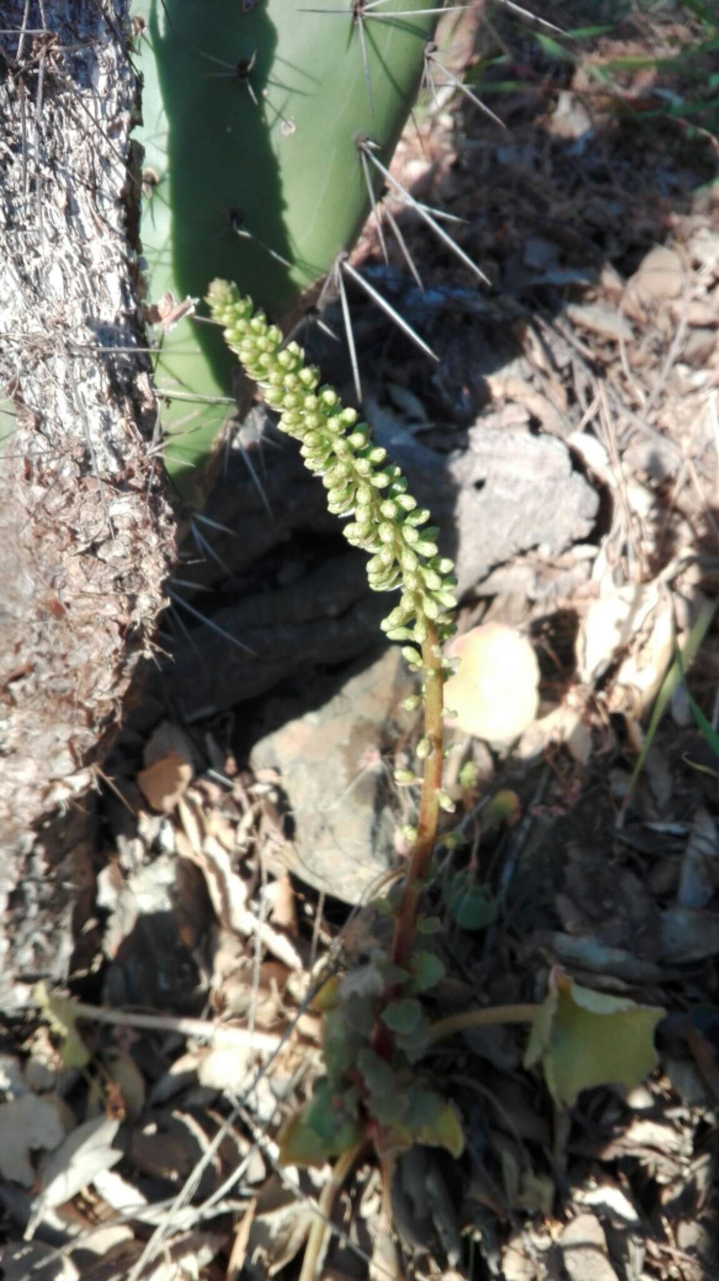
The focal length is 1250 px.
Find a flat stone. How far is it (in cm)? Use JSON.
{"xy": [342, 777], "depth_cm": 47.0}
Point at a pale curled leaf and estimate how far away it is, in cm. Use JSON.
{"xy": [590, 1039], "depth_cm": 35.1}
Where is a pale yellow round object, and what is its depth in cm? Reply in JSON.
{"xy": [492, 683], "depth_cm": 43.3}
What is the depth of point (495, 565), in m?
0.502
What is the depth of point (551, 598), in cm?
49.5
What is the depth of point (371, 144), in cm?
35.9
